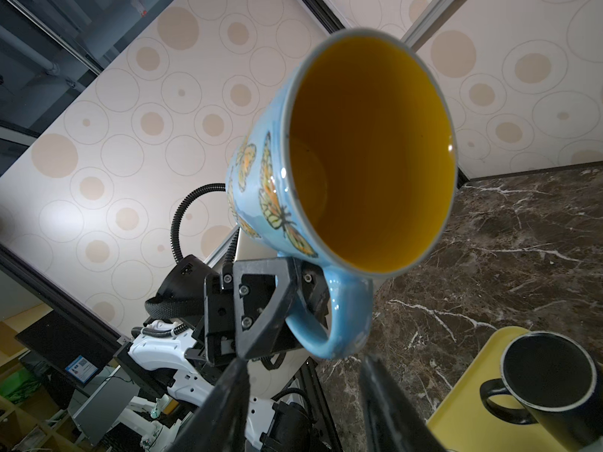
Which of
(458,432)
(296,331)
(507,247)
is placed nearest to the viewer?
(296,331)

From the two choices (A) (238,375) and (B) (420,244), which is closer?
(A) (238,375)

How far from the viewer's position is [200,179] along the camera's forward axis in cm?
71.9

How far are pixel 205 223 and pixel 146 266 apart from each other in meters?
0.192

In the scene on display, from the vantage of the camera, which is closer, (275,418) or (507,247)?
(275,418)

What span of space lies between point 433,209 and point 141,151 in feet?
2.550

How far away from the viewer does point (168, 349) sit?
0.369 m

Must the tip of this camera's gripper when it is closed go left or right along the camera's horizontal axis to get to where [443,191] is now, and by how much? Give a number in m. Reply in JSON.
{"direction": "right", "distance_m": 0.066}

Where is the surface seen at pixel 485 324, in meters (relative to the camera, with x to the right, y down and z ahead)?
(0.322, 0.160, 0.436)

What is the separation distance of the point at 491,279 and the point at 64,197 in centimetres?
101.6

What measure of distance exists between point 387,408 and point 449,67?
0.744 meters

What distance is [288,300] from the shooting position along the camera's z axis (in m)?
0.150

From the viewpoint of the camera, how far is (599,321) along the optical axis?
0.323 meters

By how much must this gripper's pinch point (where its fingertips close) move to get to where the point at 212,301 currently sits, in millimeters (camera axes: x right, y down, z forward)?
(-69, 5, 103)

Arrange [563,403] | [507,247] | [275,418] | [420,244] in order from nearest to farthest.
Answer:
[420,244], [563,403], [275,418], [507,247]

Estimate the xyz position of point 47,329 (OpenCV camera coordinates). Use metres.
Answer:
(-0.732, 0.278, 0.744)

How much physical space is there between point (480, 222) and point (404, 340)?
1.089 ft

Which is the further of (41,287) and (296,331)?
(41,287)

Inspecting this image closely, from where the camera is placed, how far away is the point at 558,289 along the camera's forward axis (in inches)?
15.12

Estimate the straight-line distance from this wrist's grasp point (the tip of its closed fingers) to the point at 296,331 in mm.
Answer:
48

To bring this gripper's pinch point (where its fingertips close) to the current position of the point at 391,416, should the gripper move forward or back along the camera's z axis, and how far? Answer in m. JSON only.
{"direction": "back", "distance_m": 0.030}

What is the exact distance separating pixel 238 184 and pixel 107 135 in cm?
75.7

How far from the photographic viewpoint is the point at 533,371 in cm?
26.1

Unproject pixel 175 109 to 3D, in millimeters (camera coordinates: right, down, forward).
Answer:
(-347, -301, 698)

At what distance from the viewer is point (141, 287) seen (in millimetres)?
709

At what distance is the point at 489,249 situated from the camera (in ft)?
1.766

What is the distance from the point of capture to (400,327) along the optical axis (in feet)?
1.927
